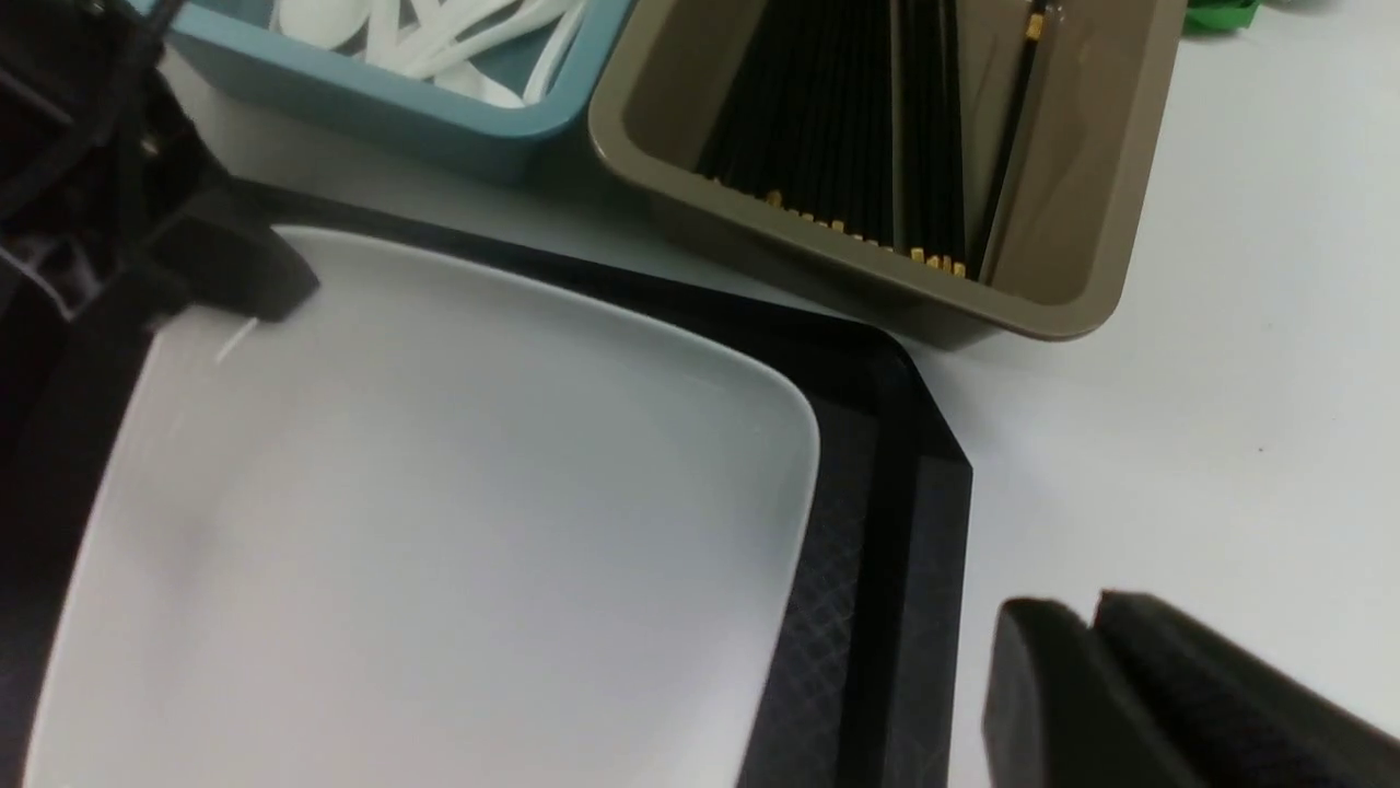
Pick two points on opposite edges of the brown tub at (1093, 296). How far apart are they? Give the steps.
True size ≈ 23.4 cm
Opposite edges: (610, 170), (1150, 170)
Size in the image = 1150 − 610 = 540 px
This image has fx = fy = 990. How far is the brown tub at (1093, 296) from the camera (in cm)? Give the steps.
Distance = focal length × true size / size in the image = 990 × 23.4 / 540 = 42.9 cm
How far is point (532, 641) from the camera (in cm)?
39.5
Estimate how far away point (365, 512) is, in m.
0.400
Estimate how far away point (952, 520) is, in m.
0.435
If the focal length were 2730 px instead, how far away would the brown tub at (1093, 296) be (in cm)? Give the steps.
Distance = focal length × true size / size in the image = 2730 × 23.4 / 540 = 118.3 cm
